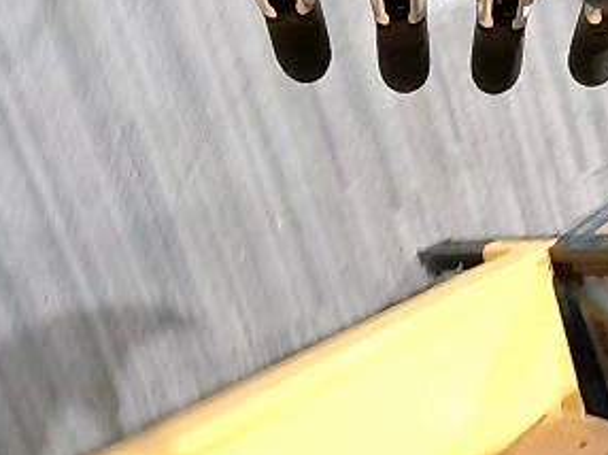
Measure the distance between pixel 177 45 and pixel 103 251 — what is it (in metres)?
0.209

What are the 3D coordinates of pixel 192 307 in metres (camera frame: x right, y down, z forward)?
(-0.101, 0.076, 0.681)

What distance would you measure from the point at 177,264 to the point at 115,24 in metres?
0.234

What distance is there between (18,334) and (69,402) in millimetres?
71

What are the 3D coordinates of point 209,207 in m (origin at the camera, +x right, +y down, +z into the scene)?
(-0.089, -0.021, 0.688)

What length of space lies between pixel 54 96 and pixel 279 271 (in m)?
0.262

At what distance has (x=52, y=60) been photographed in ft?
2.101

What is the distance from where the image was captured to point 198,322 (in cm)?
68.2

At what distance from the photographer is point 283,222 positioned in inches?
28.23

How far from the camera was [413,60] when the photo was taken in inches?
7.01

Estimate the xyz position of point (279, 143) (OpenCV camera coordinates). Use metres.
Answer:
(-0.023, -0.090, 0.716)

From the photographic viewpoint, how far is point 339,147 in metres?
0.740

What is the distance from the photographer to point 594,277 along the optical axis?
0.602 metres

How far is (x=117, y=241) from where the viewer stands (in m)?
0.658

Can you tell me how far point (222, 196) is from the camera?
0.693 meters

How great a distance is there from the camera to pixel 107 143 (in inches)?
25.85
